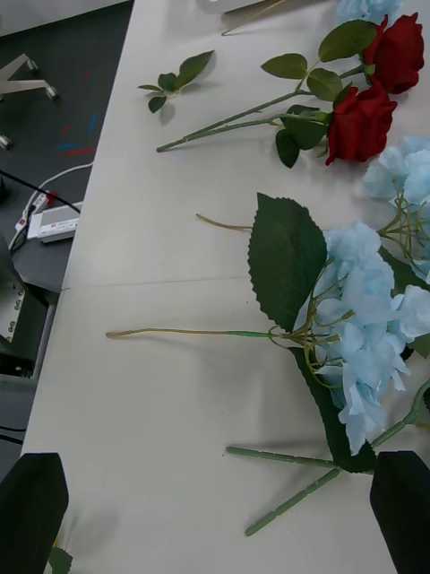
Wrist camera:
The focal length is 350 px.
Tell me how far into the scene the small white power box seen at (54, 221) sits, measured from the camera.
151.3 centimeters

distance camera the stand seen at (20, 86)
192.6 centimeters

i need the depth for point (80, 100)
189.3 centimeters

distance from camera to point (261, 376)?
34.3 centimeters

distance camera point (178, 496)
32.0 centimeters

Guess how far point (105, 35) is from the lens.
208.2 centimeters

